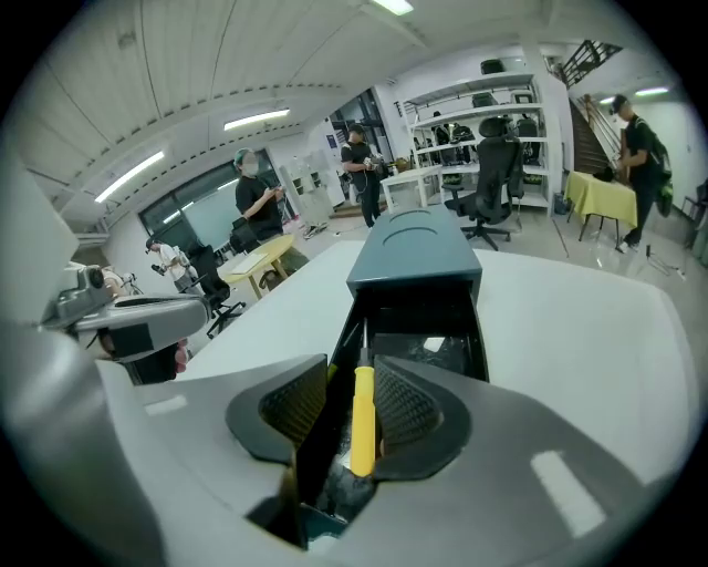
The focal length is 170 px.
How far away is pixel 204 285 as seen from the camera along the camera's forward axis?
164.7cm

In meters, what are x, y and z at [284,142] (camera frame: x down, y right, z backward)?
(-3.840, -1.904, -3.802)

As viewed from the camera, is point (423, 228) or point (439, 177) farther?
point (439, 177)

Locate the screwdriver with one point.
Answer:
[362, 415]

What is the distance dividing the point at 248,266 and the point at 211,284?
1258 millimetres

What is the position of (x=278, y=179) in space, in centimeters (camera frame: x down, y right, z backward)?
(-275.5, -208.2, -412.0)

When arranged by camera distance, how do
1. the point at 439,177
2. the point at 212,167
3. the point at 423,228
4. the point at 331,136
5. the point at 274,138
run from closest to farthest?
the point at 423,228
the point at 439,177
the point at 212,167
the point at 274,138
the point at 331,136

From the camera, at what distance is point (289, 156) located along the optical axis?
398.2cm

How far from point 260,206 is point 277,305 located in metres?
1.366

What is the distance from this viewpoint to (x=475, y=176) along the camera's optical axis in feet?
8.242

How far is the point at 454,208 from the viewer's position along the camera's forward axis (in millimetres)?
1393

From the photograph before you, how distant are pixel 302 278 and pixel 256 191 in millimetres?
1429

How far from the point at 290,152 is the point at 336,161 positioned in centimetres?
148.2

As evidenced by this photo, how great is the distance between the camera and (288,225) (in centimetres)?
409.1

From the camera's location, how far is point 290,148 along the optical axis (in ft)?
12.935

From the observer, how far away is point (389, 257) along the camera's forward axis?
21.5cm

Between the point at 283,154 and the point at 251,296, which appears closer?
the point at 251,296

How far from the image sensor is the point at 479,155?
36.45 inches
